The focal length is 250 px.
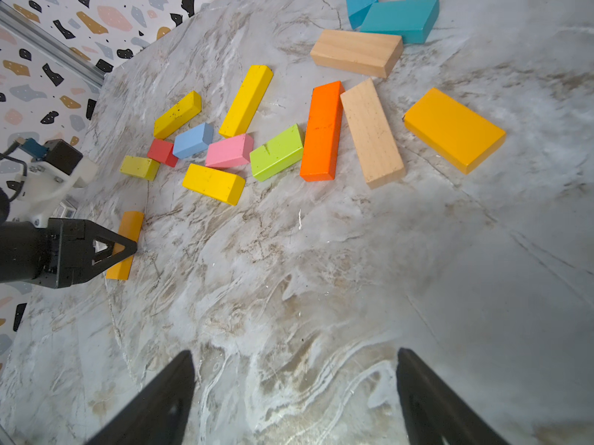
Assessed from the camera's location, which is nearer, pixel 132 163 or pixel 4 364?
pixel 132 163

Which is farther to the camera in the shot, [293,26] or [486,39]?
[293,26]

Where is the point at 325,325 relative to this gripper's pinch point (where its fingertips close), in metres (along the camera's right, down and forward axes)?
(0.021, 0.024, 0.097)

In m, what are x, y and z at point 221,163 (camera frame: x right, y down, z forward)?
(-0.088, -0.064, 0.289)

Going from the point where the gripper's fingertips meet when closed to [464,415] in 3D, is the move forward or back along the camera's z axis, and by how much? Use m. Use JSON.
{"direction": "back", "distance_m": 0.031}

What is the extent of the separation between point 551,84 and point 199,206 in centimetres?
32.7

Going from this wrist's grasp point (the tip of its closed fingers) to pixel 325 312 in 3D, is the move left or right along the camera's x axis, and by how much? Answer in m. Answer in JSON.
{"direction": "right", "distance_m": 0.021}

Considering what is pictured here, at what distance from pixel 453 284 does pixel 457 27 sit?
0.19 m

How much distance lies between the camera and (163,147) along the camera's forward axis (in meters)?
0.36

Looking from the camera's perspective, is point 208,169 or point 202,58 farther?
point 202,58

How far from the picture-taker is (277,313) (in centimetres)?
21.6

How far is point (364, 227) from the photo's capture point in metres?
0.20

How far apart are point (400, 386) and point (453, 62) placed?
22.2cm

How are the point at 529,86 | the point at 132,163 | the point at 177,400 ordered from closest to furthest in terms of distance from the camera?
the point at 177,400
the point at 529,86
the point at 132,163

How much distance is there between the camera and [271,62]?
0.31 meters

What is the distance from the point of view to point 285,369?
7.85 inches

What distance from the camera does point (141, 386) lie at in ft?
0.90

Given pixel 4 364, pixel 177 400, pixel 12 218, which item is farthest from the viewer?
pixel 4 364

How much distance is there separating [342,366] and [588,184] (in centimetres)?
18.0

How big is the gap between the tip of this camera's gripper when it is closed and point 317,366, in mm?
106

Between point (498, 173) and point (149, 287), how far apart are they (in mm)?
367

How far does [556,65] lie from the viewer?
0.536 feet

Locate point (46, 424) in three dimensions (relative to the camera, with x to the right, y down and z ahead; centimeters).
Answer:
(-34.8, 26.3, 34.8)

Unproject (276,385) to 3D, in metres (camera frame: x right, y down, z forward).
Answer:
(-0.016, 0.121, 0.199)

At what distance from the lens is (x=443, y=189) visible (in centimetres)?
17.7

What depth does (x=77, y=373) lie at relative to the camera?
343mm

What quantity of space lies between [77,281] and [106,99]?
0.51m
